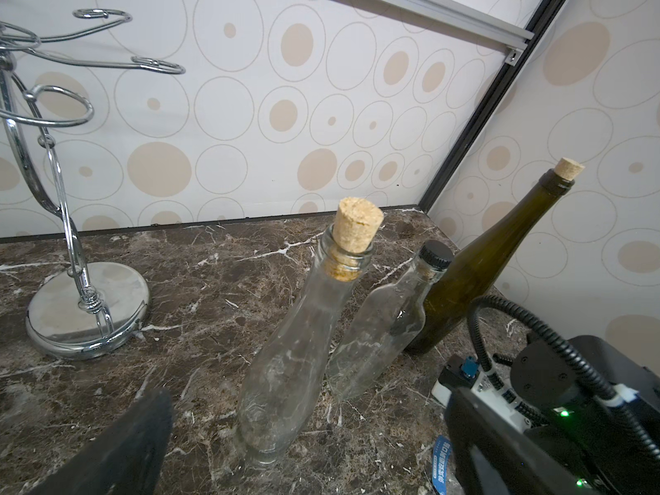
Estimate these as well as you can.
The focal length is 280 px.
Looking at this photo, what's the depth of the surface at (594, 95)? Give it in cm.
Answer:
The surface at (594, 95) sits 60.3cm from the camera.
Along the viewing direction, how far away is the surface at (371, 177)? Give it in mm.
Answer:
Relative to the camera, the surface at (371, 177) sits at a depth of 765mm.
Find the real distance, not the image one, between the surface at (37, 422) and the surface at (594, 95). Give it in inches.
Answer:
A string stretched from the surface at (37, 422) to the surface at (594, 95) would measure 40.4in.
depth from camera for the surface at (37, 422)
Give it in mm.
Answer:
The surface at (37, 422) has a depth from the camera of 282mm.
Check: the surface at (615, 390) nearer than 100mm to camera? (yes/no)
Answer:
No
